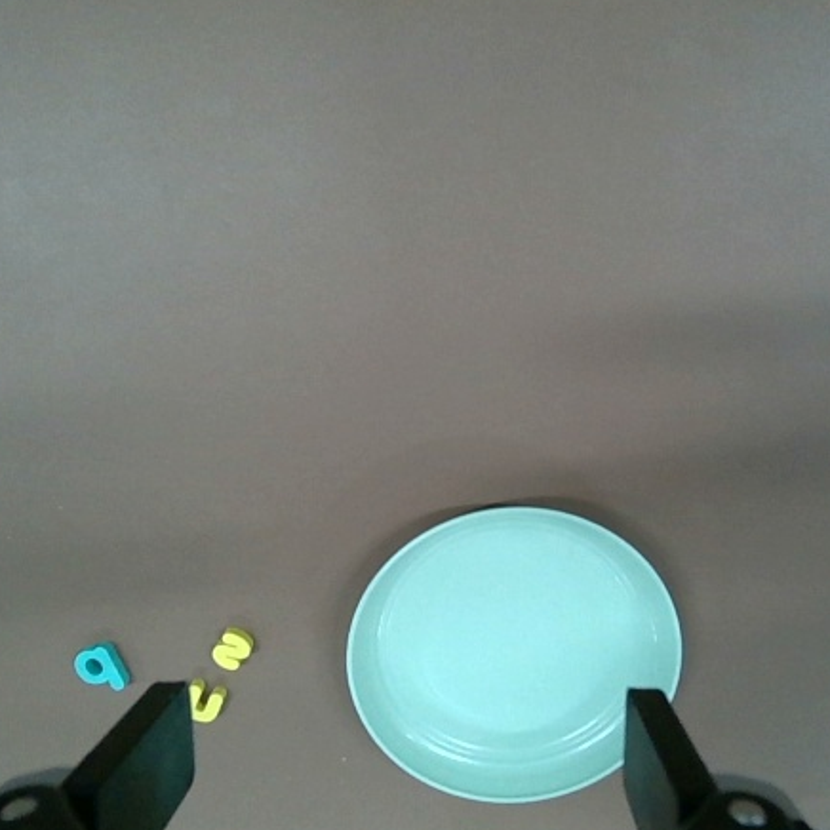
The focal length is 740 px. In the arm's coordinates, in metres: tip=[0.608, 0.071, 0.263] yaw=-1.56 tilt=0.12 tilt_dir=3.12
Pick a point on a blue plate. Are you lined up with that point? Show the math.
Blue plate: pixel (503, 632)
Where the gripper would land: (441, 429)
Error right in the picture ≈ 0.036 m
Error up in the picture ≈ -0.128 m
Picture right, in the arm's axes = (cos(yaw), sin(yaw)) = (cos(-1.56), sin(-1.56)) = (0.011, -1.000)
Picture up, in the arm's axes = (-sin(yaw), cos(yaw)) = (1.000, 0.011)
Move = error right × picture right + error up × picture up = 0.036 × (0.011, -1.000) + (-0.128) × (1.000, 0.011) = (-0.128, -0.037) m
Target = tip + move = (0.608, 0.071) + (-0.128, -0.037) = (0.480, 0.034) m
Length of the move = √((-0.128)² + (-0.037)²) = 0.133 m
Lined up (within 0.02 m)? 0.133 ≥ 0.02, so no
